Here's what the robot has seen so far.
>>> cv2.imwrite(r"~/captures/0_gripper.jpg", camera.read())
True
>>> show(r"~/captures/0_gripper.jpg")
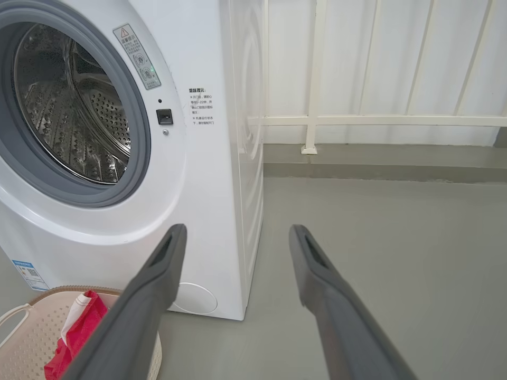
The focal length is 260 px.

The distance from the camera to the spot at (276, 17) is one hundred twelve centimetres.
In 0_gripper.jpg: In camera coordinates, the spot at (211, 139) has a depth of thirty-six centimetres.
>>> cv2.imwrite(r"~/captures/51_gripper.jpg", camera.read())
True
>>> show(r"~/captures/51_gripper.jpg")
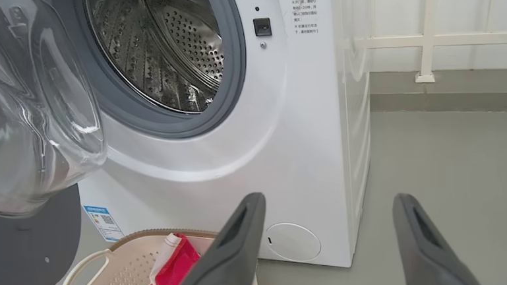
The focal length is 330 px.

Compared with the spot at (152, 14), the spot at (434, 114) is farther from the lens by nineteen centimetres.
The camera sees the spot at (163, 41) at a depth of ninety-four centimetres.
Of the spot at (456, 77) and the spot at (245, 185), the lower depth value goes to the spot at (245, 185).
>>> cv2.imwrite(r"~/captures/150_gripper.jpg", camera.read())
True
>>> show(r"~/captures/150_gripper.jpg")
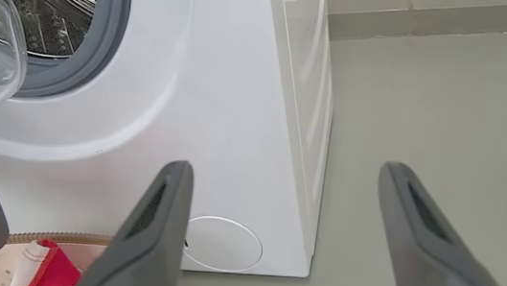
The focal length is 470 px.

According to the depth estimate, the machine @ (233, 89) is forty-six centimetres from the camera.
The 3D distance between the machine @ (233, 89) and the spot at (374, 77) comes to sixty-six centimetres.
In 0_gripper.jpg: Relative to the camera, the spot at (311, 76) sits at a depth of one hundred twenty centimetres.
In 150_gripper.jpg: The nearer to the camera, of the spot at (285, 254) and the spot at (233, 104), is the spot at (233, 104).
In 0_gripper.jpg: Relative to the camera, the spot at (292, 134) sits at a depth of one hundred thirty-four centimetres.
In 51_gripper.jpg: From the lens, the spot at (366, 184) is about eighty-two centimetres away.
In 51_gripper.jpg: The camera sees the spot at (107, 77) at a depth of sixty-five centimetres.
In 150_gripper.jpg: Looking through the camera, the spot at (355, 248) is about sixty-seven centimetres away.
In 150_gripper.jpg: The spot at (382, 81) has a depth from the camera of one hundred four centimetres.
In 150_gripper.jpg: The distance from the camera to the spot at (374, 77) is one hundred five centimetres.
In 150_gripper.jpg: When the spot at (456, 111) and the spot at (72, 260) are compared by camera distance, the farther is the spot at (456, 111).
